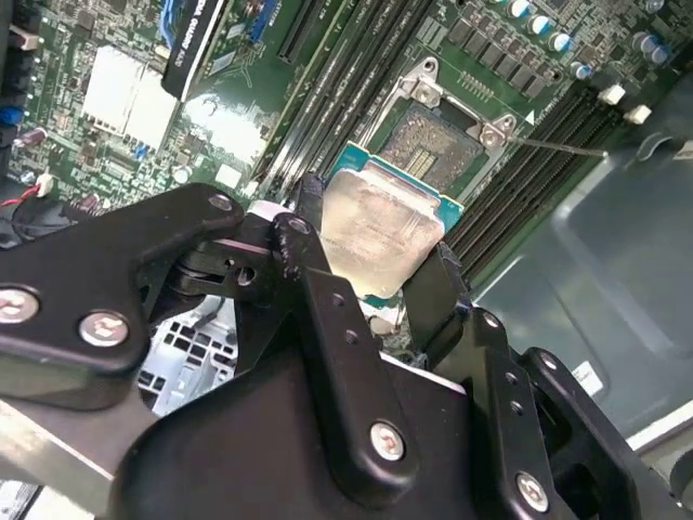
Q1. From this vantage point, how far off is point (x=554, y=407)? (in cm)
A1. 10.0 cm

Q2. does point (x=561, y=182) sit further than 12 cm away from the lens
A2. yes

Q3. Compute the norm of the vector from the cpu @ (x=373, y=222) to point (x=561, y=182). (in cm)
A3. 17.4 cm

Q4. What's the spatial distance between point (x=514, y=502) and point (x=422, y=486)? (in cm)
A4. 1.3 cm

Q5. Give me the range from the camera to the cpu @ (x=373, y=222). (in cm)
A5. 14.2 cm

